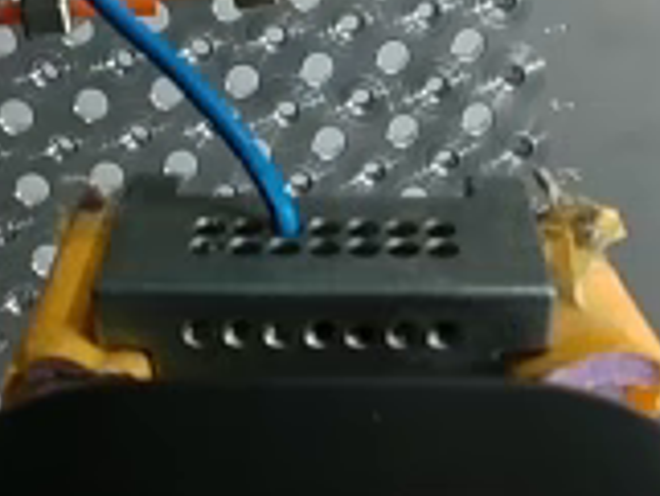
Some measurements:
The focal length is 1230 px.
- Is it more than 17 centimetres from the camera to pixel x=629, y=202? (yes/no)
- yes
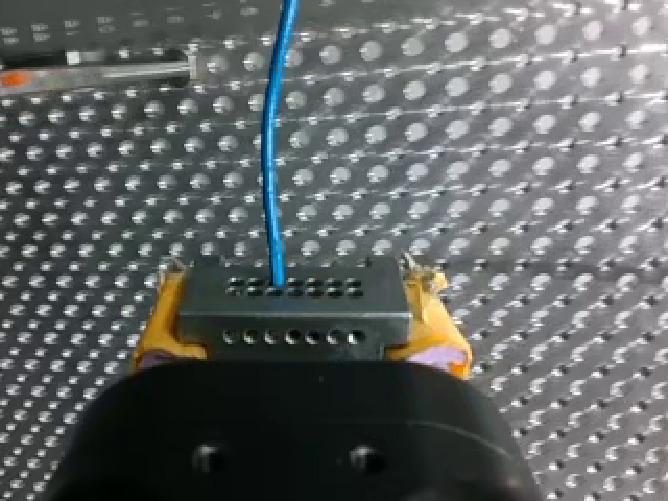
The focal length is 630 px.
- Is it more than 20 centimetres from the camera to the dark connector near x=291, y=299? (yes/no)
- no
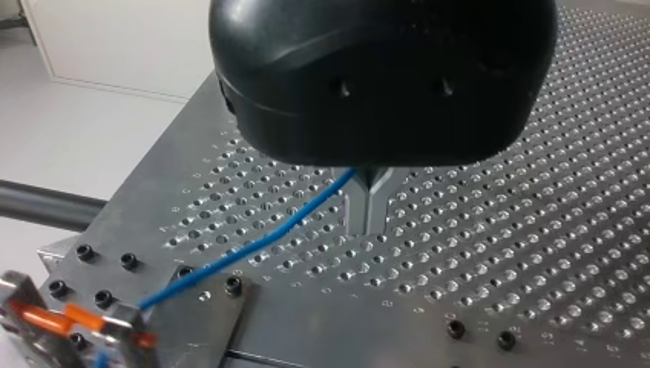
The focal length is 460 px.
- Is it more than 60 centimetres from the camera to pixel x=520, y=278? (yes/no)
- no
